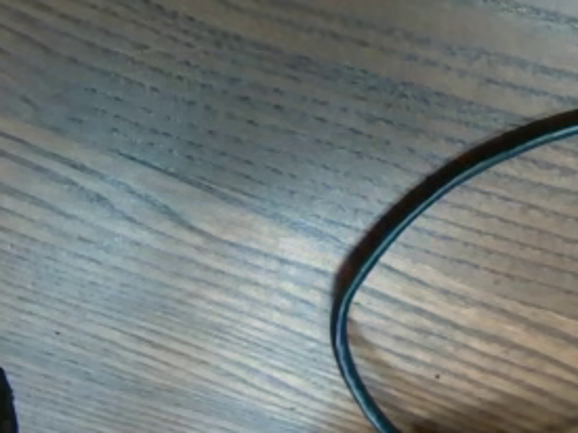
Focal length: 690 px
Q: Point column 108, row 400 and point column 396, row 131: which is further from the camera?
A: Point column 108, row 400
Q: Could you work out the distance between point column 377, row 62 and point column 106, row 5?
A: 2.4 inches
Q: Which is the more distant of point column 106, row 5 and point column 99, row 307?
A: Point column 99, row 307
Q: What depth would a depth sensor at the camera report for point column 89, row 1?
A: 5.8 inches
Q: distance from camera to point column 377, row 62?
A: 5.9 inches
